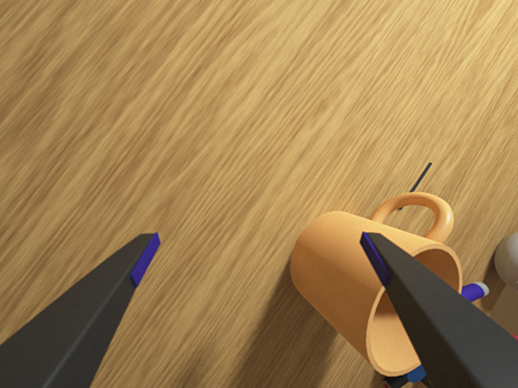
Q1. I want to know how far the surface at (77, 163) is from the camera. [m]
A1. approximately 0.122 metres

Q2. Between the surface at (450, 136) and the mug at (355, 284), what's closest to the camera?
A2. the mug at (355, 284)

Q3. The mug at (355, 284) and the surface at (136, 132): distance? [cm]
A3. approximately 15.0 centimetres

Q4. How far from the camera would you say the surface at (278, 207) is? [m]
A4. approximately 0.174 metres

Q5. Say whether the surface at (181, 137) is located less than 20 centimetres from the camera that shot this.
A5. yes

